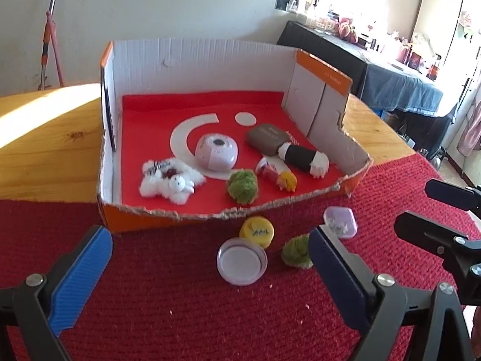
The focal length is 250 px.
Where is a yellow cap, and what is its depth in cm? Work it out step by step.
Position in the image: (257, 232)
Endpoints: (243, 222), (273, 238)
Apparent size = sqrt((273 - 243)**2 + (238 - 222)**2) = 34 px
Physical size ~ 3.0 cm
Depth = focal length * physical size / apparent size = 250 * 3.0 / 34 = 22.1 cm
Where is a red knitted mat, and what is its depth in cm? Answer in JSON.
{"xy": [189, 323], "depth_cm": 15.5}
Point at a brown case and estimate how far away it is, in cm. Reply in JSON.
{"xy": [264, 138], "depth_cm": 31.5}
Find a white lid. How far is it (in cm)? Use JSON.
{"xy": [242, 261], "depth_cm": 19.7}
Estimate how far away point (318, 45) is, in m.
1.056
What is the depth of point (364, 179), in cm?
30.1
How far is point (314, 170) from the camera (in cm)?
27.2
